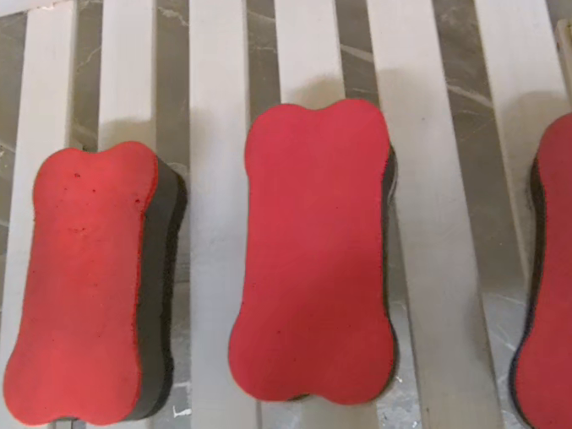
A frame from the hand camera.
> How much distance separates the camera from the point at (x=40, y=300)? Tell me briefly.
Around 154 mm.
> Which sits closer to the camera, the point at (x=358, y=311) or the point at (x=196, y=257), in this frame? Tell me briefly.
The point at (x=358, y=311) is closer to the camera.
> For the point at (x=64, y=356) and the point at (x=170, y=84), whose distance to the camera is larger? Tell me briefly.
That would be the point at (x=170, y=84).
> Tell me the distance from the camera to the point at (x=28, y=208). Tell me briefly.
190 mm from the camera.
> Estimate the distance from the camera to the point at (x=155, y=144). Tell me briefly.
Estimated at 188 mm.
> Between the point at (x=358, y=311) and the point at (x=196, y=257), what's the distance? Tell me briefly.
About 58 mm, straight-line.
> Between the point at (x=155, y=144) and the point at (x=64, y=356), what's the distance? Tell me briefly.
About 69 mm, straight-line.
> Please compute the straight-line distance between the point at (x=28, y=208) and the point at (x=40, y=300). Tell me briefly.
About 46 mm, straight-line.
